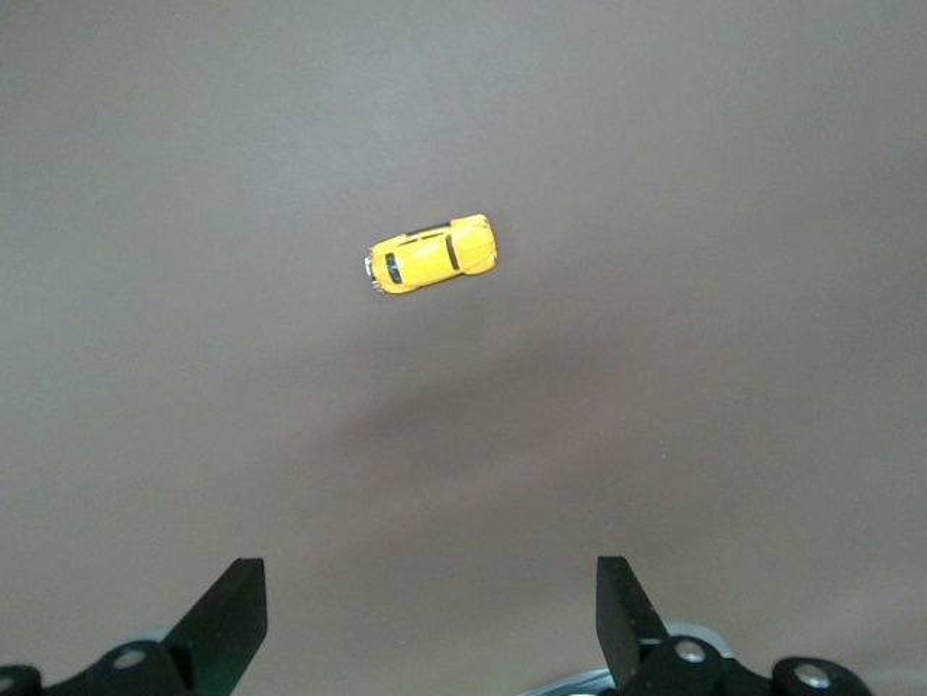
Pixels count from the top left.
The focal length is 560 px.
1. Determine the left-right offset of the yellow beetle car at (432,254) from the fingertips.
1.9 centimetres to the left
2. How far off is the yellow beetle car at (432,254) from whoever took this picture?
about 45.5 centimetres
